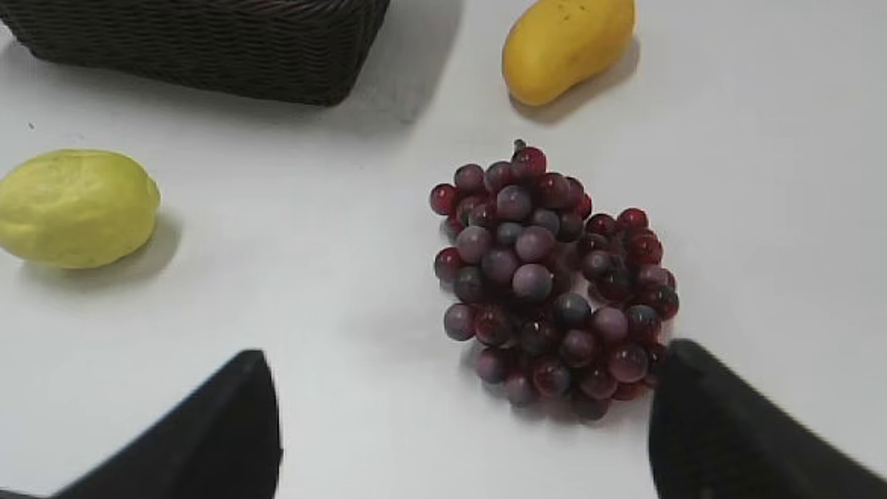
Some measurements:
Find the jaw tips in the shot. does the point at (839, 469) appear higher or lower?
Lower.
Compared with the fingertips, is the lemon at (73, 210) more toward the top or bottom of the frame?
Top.
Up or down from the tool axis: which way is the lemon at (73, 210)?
Down.
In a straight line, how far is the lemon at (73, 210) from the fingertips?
37.3 cm.
